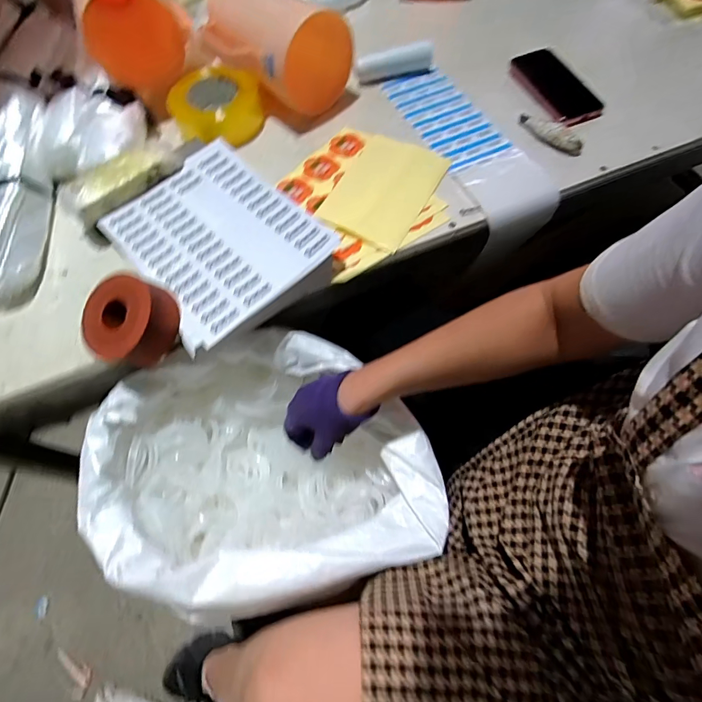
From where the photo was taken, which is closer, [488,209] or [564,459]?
[564,459]

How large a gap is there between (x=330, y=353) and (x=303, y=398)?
7.8 centimetres

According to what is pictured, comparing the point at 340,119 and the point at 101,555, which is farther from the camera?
the point at 340,119

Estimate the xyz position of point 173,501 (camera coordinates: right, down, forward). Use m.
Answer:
(-0.219, 0.186, 0.511)

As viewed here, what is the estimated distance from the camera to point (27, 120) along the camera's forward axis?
0.596 m

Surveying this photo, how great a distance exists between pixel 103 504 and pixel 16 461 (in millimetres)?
275

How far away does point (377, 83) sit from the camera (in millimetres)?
700

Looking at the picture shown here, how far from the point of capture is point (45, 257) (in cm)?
55.0

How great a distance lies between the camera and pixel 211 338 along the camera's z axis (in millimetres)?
461

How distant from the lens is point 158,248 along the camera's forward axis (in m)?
0.524

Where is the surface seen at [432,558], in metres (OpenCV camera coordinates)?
(0.091, 0.232, 0.463)

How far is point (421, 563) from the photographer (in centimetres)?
46.4

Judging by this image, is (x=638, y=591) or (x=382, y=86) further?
(x=382, y=86)

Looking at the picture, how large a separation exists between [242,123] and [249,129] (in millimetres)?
14

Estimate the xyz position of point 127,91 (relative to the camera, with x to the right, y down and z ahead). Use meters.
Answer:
(-0.342, -0.396, 0.633)

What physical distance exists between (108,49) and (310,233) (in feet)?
1.529

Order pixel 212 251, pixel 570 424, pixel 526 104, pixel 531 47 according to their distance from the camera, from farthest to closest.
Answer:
pixel 531 47 > pixel 526 104 > pixel 212 251 > pixel 570 424

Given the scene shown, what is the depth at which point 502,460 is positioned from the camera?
19.86 inches

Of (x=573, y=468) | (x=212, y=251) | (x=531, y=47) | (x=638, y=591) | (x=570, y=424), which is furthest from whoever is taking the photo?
(x=531, y=47)

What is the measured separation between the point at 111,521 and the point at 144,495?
0.049 meters

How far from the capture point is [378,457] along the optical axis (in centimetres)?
54.1

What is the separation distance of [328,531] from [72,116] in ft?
2.345

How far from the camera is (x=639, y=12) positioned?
74.6cm
